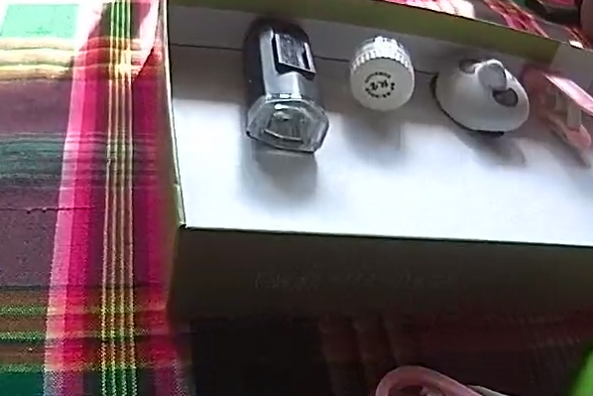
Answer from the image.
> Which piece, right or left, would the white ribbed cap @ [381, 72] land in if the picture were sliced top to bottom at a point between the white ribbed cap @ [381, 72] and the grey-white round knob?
left
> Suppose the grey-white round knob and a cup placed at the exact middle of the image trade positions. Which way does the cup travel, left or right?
right
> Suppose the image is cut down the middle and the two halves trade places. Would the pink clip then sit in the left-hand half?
yes
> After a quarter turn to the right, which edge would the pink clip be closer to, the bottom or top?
bottom
